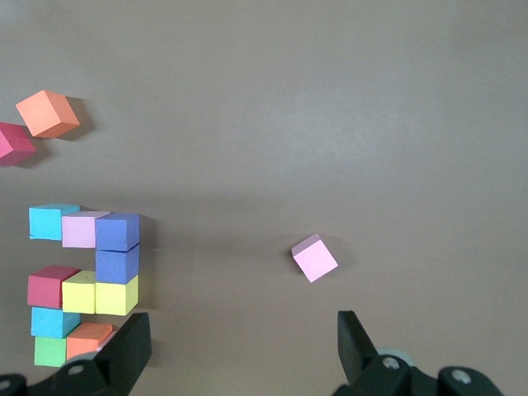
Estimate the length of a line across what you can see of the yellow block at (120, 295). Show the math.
Real span: about 7.6 cm
Opposite edges: (96, 295), (138, 295)
Apparent span = 138 - 96 = 42 px
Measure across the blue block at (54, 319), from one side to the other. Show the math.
Real span: about 5.8 cm
Opposite edges: (53, 338), (56, 309)
Apparent span = sqrt((56 - 53)^2 + (338 - 309)^2) = 29 px
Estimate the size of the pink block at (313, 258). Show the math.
Real span: about 7.1 cm
Opposite edges: (303, 242), (324, 274)
Apparent span = sqrt((324 - 303)^2 + (274 - 242)^2) = 38 px
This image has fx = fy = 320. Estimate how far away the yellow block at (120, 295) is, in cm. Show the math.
Distance = focal length * real span / apparent span = 320 * 7.6 / 42 = 57.9 cm
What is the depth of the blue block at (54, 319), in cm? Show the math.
Distance = focal length * real span / apparent span = 320 * 5.8 / 29 = 64.0 cm
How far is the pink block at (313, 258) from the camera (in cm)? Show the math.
Distance = focal length * real span / apparent span = 320 * 7.1 / 38 = 59.8 cm
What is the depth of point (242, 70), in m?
0.602
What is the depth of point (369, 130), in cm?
60.9
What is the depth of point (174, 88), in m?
0.609
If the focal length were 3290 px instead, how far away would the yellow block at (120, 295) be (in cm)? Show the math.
Distance = focal length * real span / apparent span = 3290 * 7.6 / 42 = 595.3 cm
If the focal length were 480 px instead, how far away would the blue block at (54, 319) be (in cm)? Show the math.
Distance = focal length * real span / apparent span = 480 * 5.8 / 29 = 96.0 cm
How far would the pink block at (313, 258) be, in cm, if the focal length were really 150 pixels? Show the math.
Distance = focal length * real span / apparent span = 150 * 7.1 / 38 = 28.0 cm
